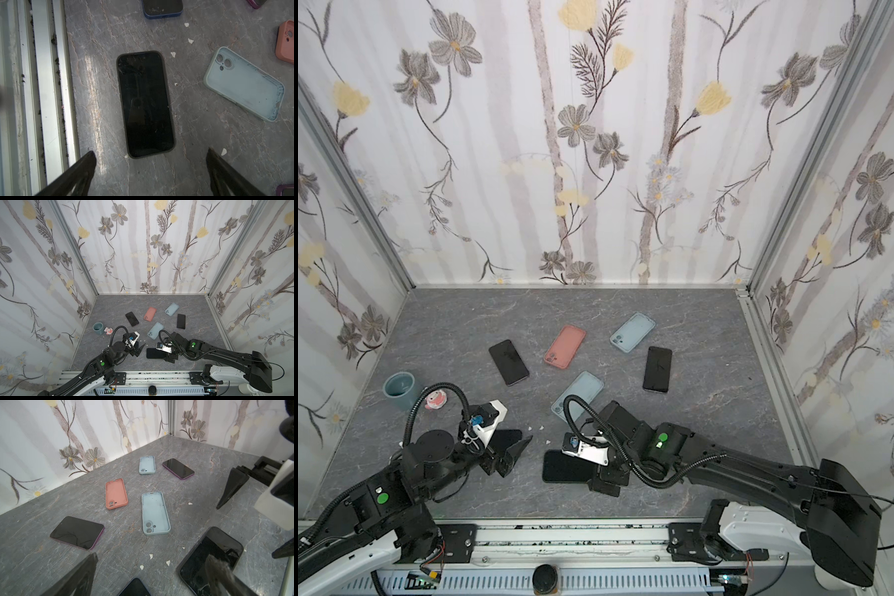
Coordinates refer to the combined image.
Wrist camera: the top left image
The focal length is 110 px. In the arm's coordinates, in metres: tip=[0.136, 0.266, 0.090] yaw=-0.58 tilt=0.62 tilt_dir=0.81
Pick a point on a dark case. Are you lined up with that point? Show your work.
Dark case: at (145, 103)
Going straight down, the gripper lands at: (142, 136)
Error right in the picture ≈ 0.004 m
Error up in the picture ≈ 0.047 m
Picture right, in the arm's axes = (cos(yaw), sin(yaw)) = (cos(-0.58), sin(-0.58)) = (0.836, -0.548)
Picture up, in the arm's axes = (-sin(yaw), cos(yaw)) = (0.548, 0.836)
Move = error right × picture right + error up × picture up = 0.004 × (0.836, -0.548) + 0.047 × (0.548, 0.836) = (0.029, 0.037) m
Target = tip + move = (0.136, 0.266) + (0.029, 0.037) = (0.165, 0.303) m
Distance to move = √(0.029² + 0.037²) = 0.047 m
Lined up (within 0.02 m)? 0.047 ≥ 0.02, so no
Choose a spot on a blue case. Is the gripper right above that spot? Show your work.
Blue case: at (162, 8)
Going straight down, the gripper lands at: (142, 136)
Error right in the picture ≈ 0.032 m
Error up in the picture ≈ 0.201 m
Picture right, in the arm's axes = (cos(yaw), sin(yaw)) = (cos(-0.58), sin(-0.58)) = (0.836, -0.548)
Picture up, in the arm's axes = (-sin(yaw), cos(yaw)) = (0.548, 0.836)
Move = error right × picture right + error up × picture up = 0.032 × (0.836, -0.548) + 0.201 × (0.548, 0.836) = (0.137, 0.150) m
Target = tip + move = (0.136, 0.266) + (0.137, 0.150) = (0.273, 0.416) m
Distance to move = √(0.137² + 0.150²) = 0.203 m
Lined up (within 0.02 m)? 0.203 ≥ 0.02, so no
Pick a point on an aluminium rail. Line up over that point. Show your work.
Aluminium rail: at (46, 102)
Going straight down, the gripper lands at: (142, 136)
Error right in the picture ≈ -0.139 m
Error up in the picture ≈ 0.049 m
Picture right, in the arm's axes = (cos(yaw), sin(yaw)) = (cos(-0.58), sin(-0.58)) = (0.836, -0.548)
Picture up, in the arm's axes = (-sin(yaw), cos(yaw)) = (0.548, 0.836)
Move = error right × picture right + error up × picture up = -0.139 × (0.836, -0.548) + 0.049 × (0.548, 0.836) = (-0.089, 0.117) m
Target = tip + move = (0.136, 0.266) + (-0.089, 0.117) = (0.047, 0.383) m
Distance to move = √((-0.089)² + 0.117²) = 0.147 m
Lined up already (within 0.02 m)? 0.147 ≥ 0.02, so no
